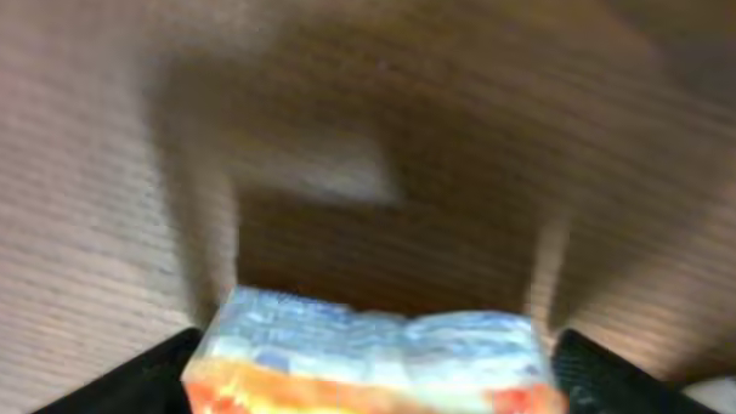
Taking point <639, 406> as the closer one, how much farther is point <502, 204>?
2.4 cm.
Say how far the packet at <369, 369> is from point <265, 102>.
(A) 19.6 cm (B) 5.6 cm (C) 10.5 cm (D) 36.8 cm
B
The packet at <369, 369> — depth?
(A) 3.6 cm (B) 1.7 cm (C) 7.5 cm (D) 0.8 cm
C
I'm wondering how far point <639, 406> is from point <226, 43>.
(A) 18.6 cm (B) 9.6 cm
B
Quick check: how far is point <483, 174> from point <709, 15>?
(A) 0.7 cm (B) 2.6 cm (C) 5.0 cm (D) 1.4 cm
C
